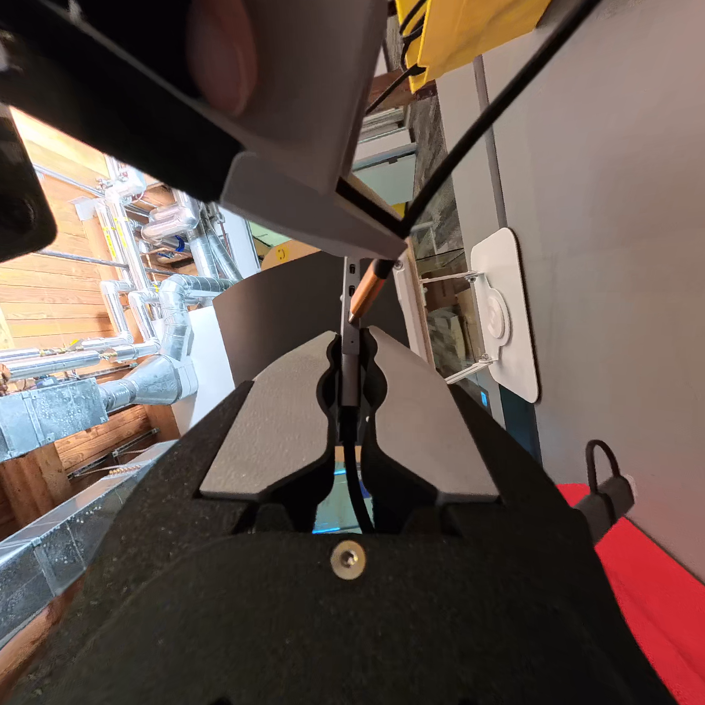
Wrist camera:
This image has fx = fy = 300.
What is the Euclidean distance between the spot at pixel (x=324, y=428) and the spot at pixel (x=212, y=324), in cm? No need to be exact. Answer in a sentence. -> My estimate is 310cm.
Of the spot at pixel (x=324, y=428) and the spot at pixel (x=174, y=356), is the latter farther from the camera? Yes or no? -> Yes
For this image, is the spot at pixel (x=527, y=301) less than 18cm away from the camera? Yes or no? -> No
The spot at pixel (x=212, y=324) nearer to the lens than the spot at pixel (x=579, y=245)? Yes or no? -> No
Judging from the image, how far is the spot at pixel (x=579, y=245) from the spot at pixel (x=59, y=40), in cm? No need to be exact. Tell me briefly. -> Roughly 31cm.
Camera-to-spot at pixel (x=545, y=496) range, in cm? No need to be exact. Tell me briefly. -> Approximately 6cm.
